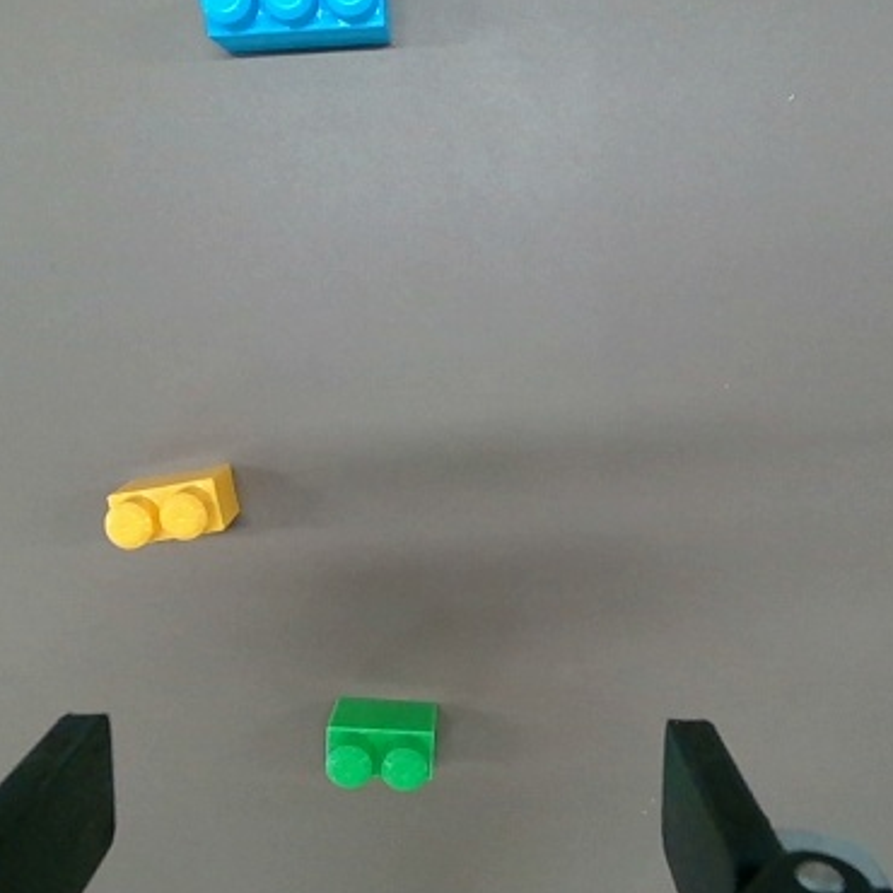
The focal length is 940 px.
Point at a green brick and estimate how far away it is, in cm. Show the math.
Position in the image: (382, 742)
Edge pixels: (327, 741), (435, 746)
Apparent span = √((435 − 327)² + (746 − 741)²) = 108 px
Physical span ≈ 6.3 cm
Depth = focal length × physical span / apparent span = 940 × 6.3 / 108 = 54.8 cm
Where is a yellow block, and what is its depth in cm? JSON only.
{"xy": [172, 512], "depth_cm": 51.5}
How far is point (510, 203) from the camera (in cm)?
53.5
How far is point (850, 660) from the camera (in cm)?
56.9
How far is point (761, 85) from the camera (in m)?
0.524
